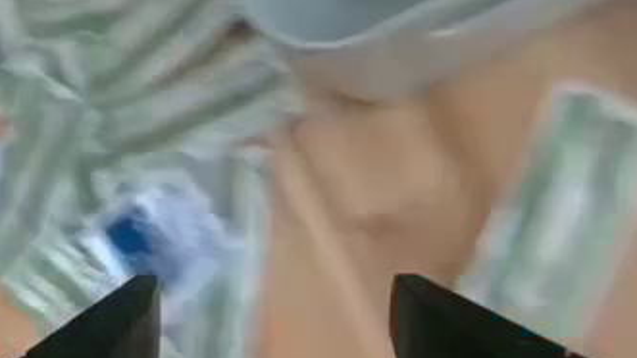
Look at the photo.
Find the distance between the spot at (222,12) and the spot at (460,49). (Unit: centimetres) Roughly is fine. Number only. 9
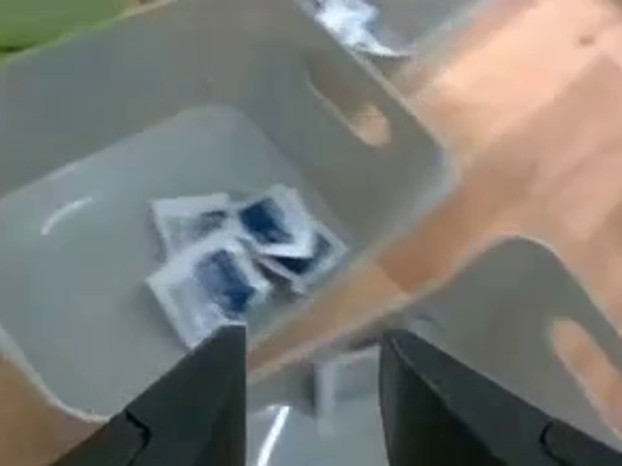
Find the distance between the spot at (616,441) and the spot at (558,306). (Unit: centimetres) Roughly is fine. Number only. 6
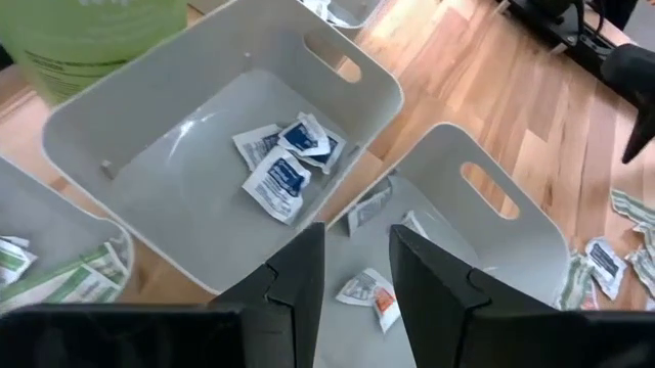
Find the distance between the spot at (145,120) and the spot at (159,167). (Unit: centimetres) Roughly is fine. Number only. 4
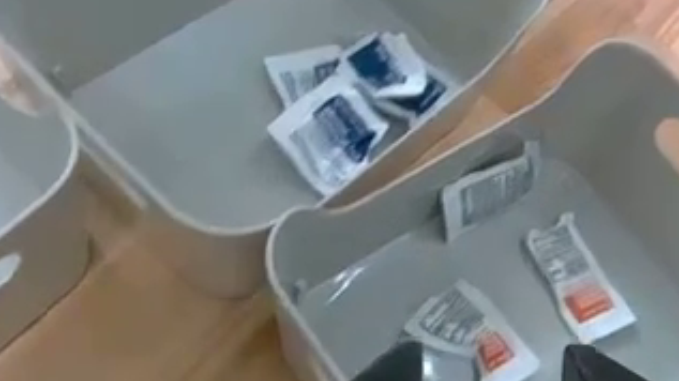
Find the distance between the spot at (538,296) and the spot at (643,37). (Unit: centimetres) Roughly is fine. Number only. 19
